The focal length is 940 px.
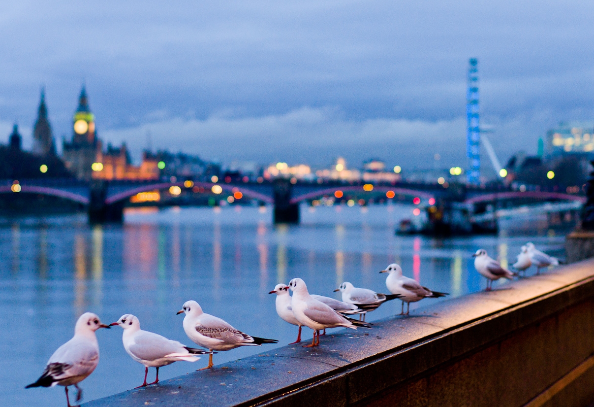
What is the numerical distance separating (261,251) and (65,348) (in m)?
62.7

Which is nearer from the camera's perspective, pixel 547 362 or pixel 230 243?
pixel 547 362

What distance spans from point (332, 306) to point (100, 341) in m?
23.1

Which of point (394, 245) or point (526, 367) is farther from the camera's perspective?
point (394, 245)

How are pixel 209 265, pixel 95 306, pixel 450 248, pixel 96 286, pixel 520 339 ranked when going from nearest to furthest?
pixel 520 339, pixel 95 306, pixel 96 286, pixel 209 265, pixel 450 248

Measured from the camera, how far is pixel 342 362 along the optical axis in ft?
11.7

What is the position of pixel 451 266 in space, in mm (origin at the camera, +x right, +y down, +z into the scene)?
(9049, 3665, 55007)

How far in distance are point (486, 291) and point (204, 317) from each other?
2.46m

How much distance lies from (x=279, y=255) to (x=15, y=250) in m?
18.2

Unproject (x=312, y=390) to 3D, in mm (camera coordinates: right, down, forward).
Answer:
(51, 626, 3186)

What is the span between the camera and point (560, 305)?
6.07m

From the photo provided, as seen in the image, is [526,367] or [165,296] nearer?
[526,367]

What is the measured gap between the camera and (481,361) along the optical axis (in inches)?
190

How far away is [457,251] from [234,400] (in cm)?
6615

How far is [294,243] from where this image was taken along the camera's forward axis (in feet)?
249

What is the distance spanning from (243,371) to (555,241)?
71812mm

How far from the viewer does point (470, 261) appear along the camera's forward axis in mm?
59129

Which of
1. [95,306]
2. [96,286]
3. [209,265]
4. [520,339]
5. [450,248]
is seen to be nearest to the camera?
[520,339]

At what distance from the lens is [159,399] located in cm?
300

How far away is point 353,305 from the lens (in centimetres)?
496

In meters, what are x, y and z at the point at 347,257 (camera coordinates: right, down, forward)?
(3.24, 3.46, 60.56)

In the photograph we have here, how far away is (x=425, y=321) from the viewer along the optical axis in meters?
4.60

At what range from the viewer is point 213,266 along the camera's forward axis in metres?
54.8
